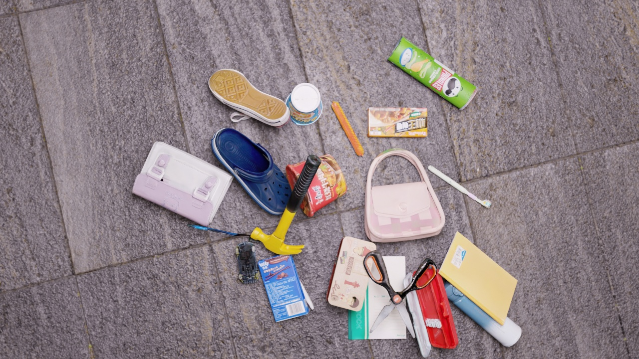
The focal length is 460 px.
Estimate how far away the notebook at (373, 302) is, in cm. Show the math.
Edge pixels: (383, 256), (383, 338)
Real size ≈ 21.1 cm
Apparent size = 338 - 256 = 82 px
Distance = focal length · real size / apparent size = 460 · 21.1 / 82 = 118.4 cm
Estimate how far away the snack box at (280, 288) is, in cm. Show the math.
Edge pixels: (274, 256), (293, 318)
Real size ≈ 15.9 cm
Apparent size = √((293 - 274)² + (318 - 256)²) = 65 px
Distance = focal length · real size / apparent size = 460 · 15.9 / 65 = 112.5 cm
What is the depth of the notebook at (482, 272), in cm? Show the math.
Edge pixels: (447, 252), (510, 304)
Real size ≈ 20.6 cm
Apparent size = √((510 - 447)² + (304 - 252)²) = 82 px
Distance = focal length · real size / apparent size = 460 · 20.6 / 82 = 115.6 cm
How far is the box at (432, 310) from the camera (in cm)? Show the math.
Edge pixels: (434, 278), (452, 349)
Real size ≈ 18.0 cm
Apparent size = √((452 - 434)² + (349 - 278)²) = 73 px
Distance = focal length · real size / apparent size = 460 · 18.0 / 73 = 113.4 cm
